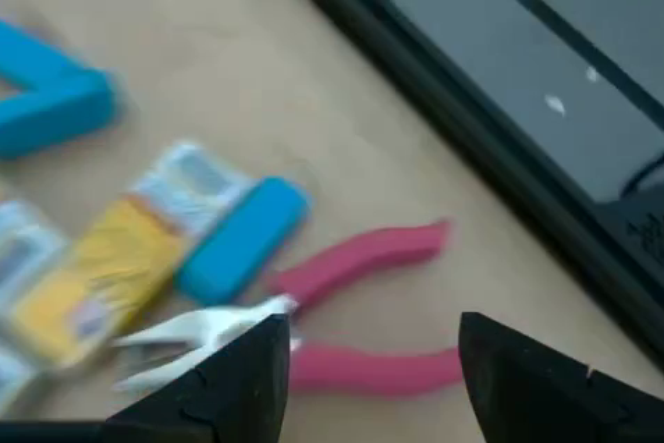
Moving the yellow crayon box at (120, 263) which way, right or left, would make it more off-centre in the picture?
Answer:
left
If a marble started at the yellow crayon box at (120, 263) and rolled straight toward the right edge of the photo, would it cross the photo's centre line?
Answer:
yes
